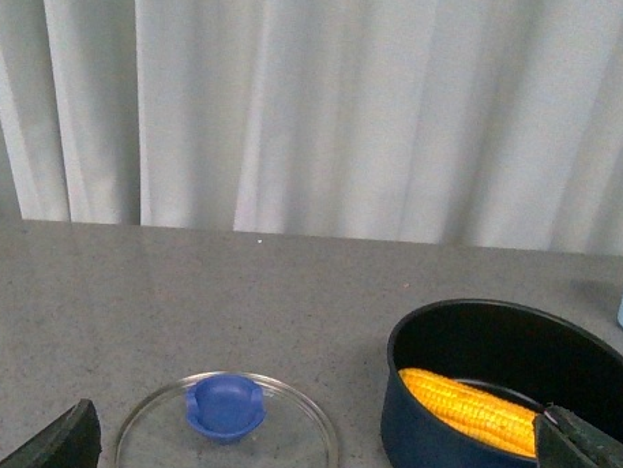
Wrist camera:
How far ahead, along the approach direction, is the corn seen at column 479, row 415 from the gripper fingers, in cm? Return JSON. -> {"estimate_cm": 20.8}
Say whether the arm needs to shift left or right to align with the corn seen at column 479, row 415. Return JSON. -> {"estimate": "right"}
